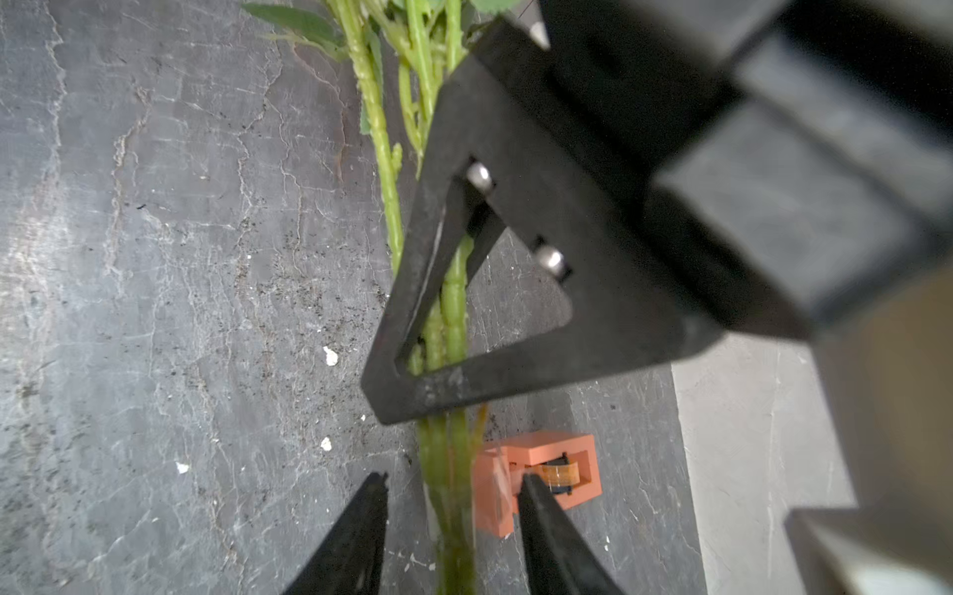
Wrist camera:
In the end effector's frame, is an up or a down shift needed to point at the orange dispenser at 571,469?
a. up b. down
b
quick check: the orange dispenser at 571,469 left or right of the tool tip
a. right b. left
a
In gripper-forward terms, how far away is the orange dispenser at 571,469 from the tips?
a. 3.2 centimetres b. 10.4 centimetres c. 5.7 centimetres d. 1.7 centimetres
b
